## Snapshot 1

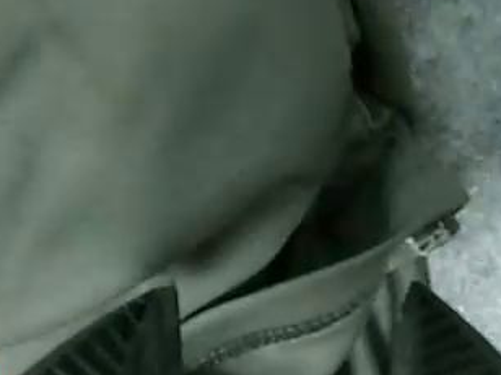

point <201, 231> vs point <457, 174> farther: point <457, 174>
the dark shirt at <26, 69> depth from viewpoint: 12.7 centimetres
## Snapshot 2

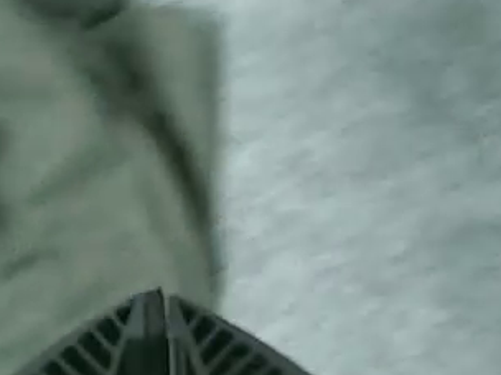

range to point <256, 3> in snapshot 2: 28.3 centimetres
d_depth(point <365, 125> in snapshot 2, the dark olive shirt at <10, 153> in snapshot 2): 4.3 centimetres
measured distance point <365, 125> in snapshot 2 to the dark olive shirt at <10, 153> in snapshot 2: 12.7 centimetres
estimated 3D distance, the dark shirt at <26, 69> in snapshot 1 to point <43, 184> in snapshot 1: 2.0 centimetres
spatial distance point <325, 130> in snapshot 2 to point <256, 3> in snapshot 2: 5.5 centimetres
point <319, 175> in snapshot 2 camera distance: 27.9 centimetres
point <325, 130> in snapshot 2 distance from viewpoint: 27.9 centimetres
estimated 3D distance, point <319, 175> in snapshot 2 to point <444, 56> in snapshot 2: 6.3 centimetres
